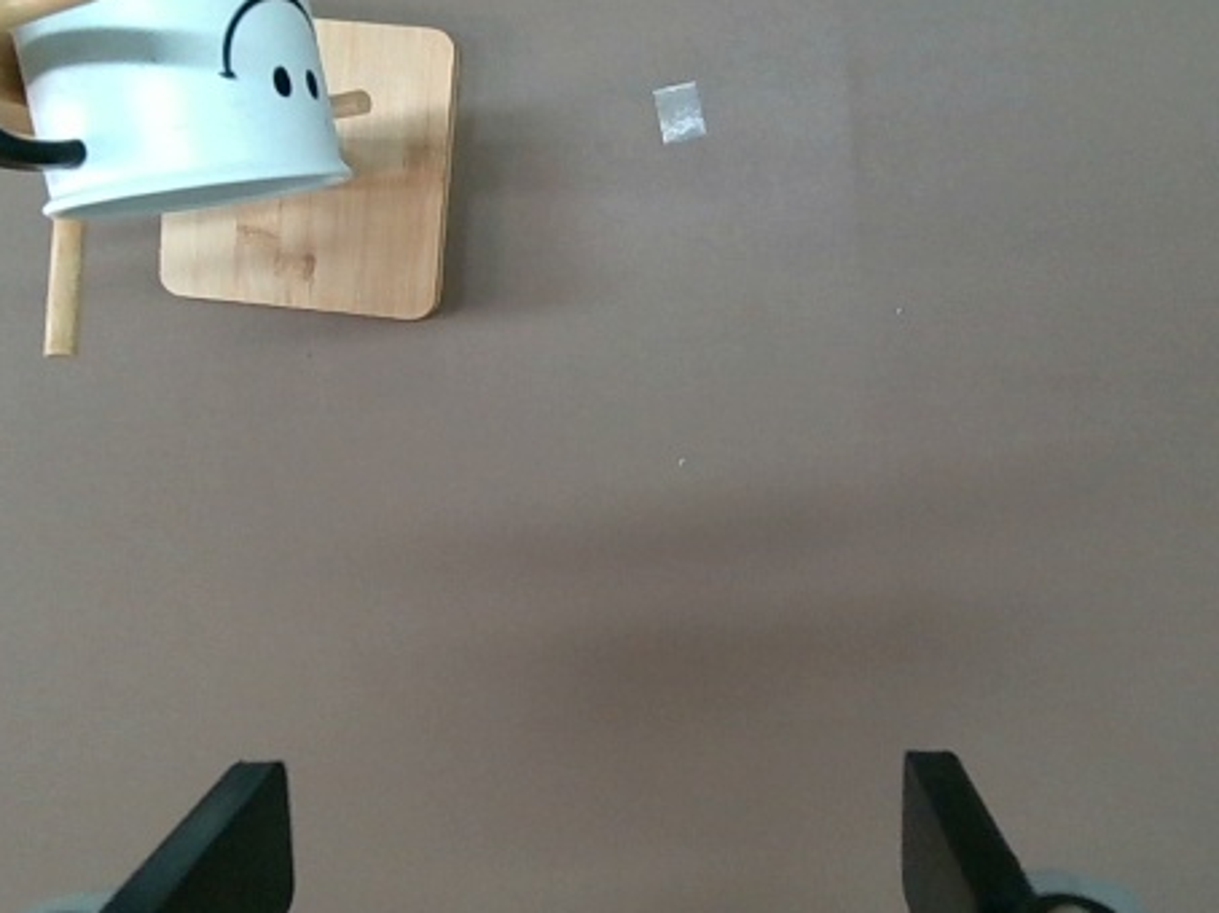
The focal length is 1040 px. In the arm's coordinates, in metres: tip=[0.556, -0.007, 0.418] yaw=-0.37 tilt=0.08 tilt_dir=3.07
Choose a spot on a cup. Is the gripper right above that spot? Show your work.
Cup: at (165, 38)
Spot straight below the gripper: (711, 412)
Gap right in the image: about -0.143 m
Gap up in the image: about 0.150 m
Image right, in the arm's axes = (cos(yaw), sin(yaw)) = (cos(-0.37), sin(-0.37)) = (0.932, -0.362)
Image up, in the arm's axes = (-sin(yaw), cos(yaw)) = (0.362, 0.932)
Move = gap right * image right + gap up * image up = -0.143 * (0.932, -0.362) + 0.150 * (0.362, 0.932) = (-0.079, 0.192) m
Target = tip + move = (0.556, -0.007) + (-0.079, 0.192) = (0.477, 0.185) m
Length of the move = sqrt((-0.079)^2 + 0.192^2) = 0.208 m
Lined up (within 0.02 m)? 0.208 >= 0.02, so no
